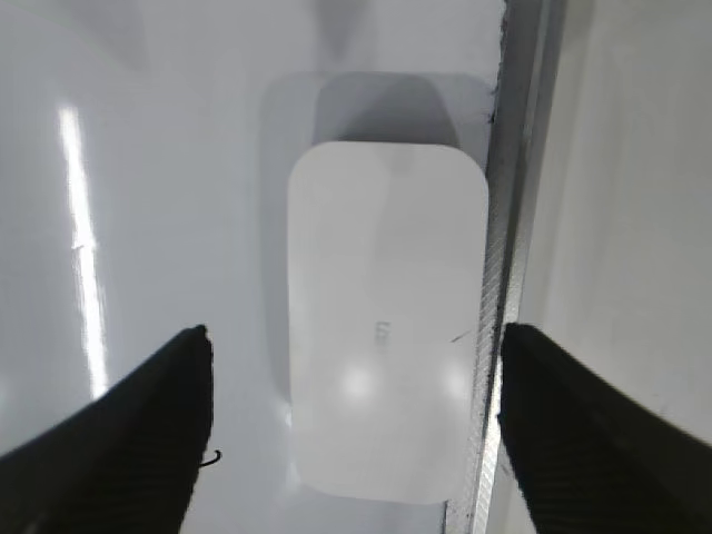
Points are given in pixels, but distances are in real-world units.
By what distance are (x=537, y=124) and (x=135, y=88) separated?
134 millimetres

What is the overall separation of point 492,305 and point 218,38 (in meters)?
0.129

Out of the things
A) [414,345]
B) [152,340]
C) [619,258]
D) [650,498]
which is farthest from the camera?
[152,340]

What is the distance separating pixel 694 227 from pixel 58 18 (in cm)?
22.3

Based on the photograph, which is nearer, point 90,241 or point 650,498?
point 650,498

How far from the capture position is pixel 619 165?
18.1 cm

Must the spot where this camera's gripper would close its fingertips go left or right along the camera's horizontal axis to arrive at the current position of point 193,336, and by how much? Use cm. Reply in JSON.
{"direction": "left", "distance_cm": 3.2}

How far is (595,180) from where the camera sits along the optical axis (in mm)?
184

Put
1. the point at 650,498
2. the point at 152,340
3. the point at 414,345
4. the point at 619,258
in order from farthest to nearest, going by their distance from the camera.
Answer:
1. the point at 152,340
2. the point at 619,258
3. the point at 414,345
4. the point at 650,498

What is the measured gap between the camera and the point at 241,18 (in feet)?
0.571

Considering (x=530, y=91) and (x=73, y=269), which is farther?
(x=73, y=269)

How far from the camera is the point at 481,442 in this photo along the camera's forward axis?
0.218 metres

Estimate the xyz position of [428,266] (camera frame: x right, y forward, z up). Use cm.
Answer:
(2.1, 16.3, -0.6)

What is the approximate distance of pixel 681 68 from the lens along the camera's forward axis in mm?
170

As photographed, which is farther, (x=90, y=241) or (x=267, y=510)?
(x=267, y=510)

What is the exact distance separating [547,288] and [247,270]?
0.361 feet

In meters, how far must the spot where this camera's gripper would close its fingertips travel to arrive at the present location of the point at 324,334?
0.055

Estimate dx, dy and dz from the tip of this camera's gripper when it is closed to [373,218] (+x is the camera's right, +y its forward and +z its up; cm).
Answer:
(0.6, 4.0, 3.4)

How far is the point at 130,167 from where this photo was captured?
0.194 m

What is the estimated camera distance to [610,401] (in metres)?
0.086

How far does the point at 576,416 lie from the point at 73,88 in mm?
184

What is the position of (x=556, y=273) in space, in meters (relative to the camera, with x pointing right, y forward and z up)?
(0.071, 0.196, -0.009)

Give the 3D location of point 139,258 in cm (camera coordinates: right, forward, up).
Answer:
(-8.2, 20.6, -0.4)

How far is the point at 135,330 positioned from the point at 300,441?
0.079 meters

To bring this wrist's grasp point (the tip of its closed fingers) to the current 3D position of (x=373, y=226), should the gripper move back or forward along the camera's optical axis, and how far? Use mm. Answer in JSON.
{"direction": "forward", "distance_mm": 41}

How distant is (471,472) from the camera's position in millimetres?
222

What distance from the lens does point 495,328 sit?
198 mm
